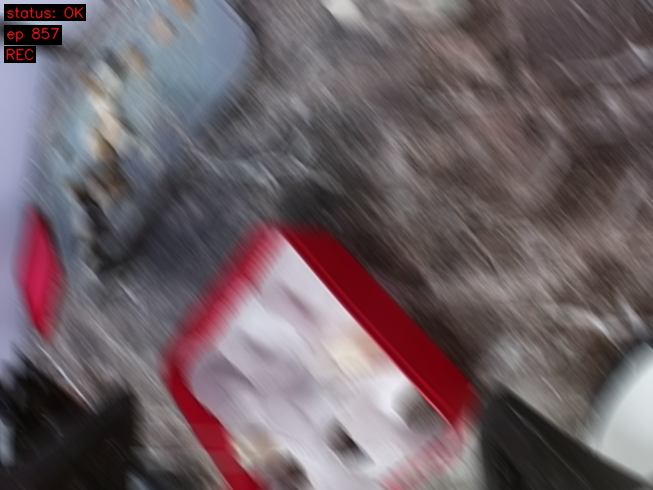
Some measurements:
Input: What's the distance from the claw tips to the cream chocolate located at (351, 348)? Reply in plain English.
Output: Straight-line range from the fingertips to the cream chocolate located at (351, 348): 166 millimeters.
